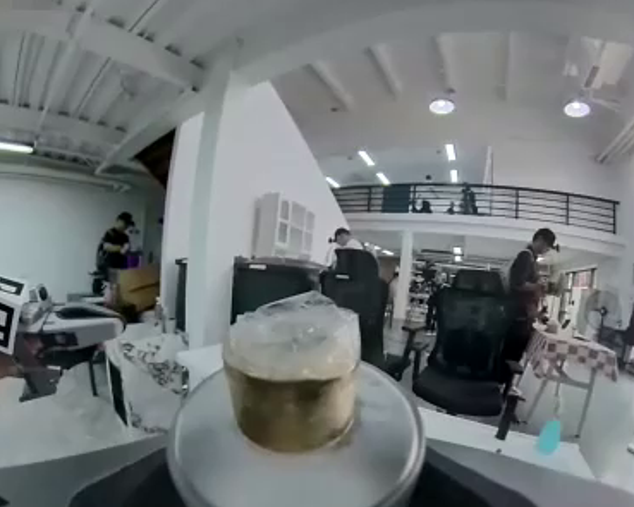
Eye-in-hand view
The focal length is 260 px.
(1) Work out how far the point at (x=152, y=310) is from the camera's viewpoint. Give it in m. Just the number.
Solution: 2.41
(2) In this picture, how far from the camera is the point at (x=258, y=157)? Give it in m. Just the number.
Solution: 3.18
(3) Say which is more distant from the camera: the point at (x=145, y=181) or the point at (x=377, y=320).
Solution: point at (x=145, y=181)
(4) Depth reading at the point at (x=160, y=427)? Give it in m. Just the number.
Solution: 1.35
(5) So how far away from us is the point at (x=73, y=244) in this picture? Give it in m. Just the number.
Solution: 3.30
(6) Estimate how far from the lens the point at (x=483, y=246) is. Give it in m. Just the number.
Solution: 6.46
(7) how far away is the point at (x=377, y=320) from the point at (x=258, y=157)
Give it in m. Just the number.
Solution: 2.59
